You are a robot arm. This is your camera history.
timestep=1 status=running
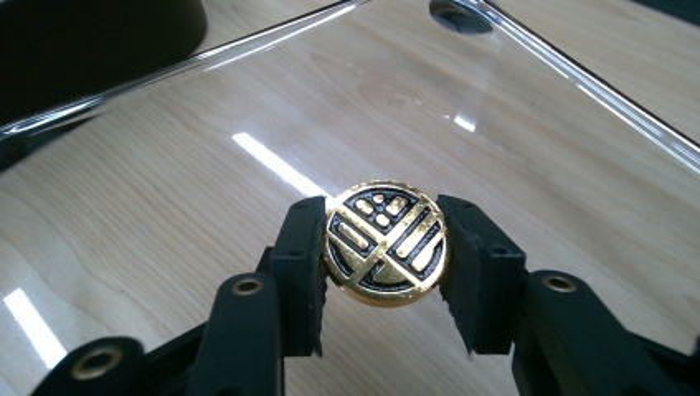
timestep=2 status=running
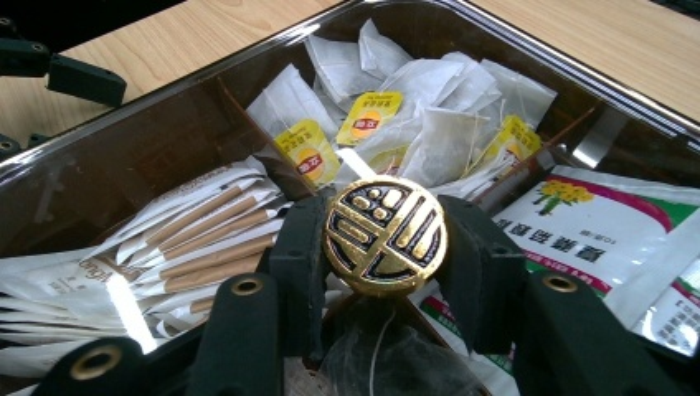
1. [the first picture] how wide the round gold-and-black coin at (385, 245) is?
3 centimeters
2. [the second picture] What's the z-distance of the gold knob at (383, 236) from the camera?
8 centimeters
